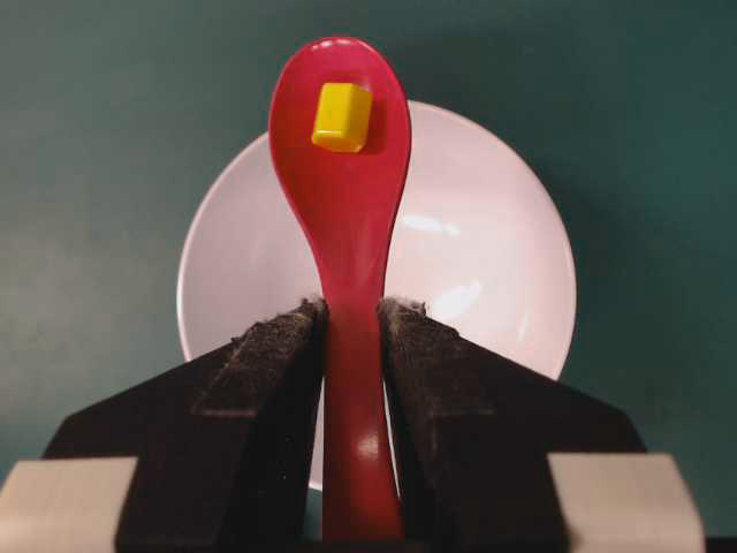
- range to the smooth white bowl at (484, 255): 12.6 in
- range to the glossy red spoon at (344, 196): 6.7 in
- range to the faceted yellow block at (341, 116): 6.6 in
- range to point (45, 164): 14.9 in
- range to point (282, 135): 6.9 in
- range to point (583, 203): 13.4 in
